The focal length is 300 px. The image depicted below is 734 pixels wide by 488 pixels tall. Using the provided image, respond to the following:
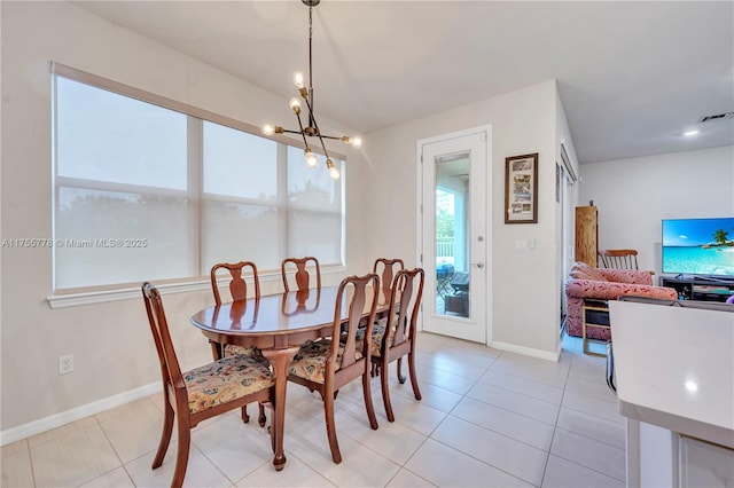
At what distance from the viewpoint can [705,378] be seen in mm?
641

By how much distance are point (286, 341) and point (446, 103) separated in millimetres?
3053

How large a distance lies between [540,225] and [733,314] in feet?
5.97

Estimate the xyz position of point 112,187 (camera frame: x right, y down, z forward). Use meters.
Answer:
(-1.81, -0.40, 2.11)

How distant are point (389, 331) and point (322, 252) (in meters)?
1.98

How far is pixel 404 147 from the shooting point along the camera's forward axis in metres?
3.89

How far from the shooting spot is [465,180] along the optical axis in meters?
3.43

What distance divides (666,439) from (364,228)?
3.79 meters

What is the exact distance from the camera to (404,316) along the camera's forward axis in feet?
6.75

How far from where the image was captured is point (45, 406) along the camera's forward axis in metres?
1.82

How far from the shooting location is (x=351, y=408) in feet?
6.72

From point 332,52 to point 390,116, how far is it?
1401 mm

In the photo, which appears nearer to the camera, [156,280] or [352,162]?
[156,280]

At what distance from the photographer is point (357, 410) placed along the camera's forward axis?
2.02 m

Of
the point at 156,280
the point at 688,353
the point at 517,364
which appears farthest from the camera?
the point at 517,364

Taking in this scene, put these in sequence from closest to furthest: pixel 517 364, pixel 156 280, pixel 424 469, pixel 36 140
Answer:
pixel 424 469 → pixel 36 140 → pixel 156 280 → pixel 517 364

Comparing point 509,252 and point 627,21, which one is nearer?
point 627,21

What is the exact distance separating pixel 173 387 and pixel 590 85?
4.08 meters

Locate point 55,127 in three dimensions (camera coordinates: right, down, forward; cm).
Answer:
(-198, -74, 189)

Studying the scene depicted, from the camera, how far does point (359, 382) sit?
2.45 meters

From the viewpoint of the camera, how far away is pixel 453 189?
354 cm

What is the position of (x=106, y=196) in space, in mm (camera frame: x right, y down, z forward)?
(-1831, -334, 2086)

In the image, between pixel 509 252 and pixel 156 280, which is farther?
pixel 509 252
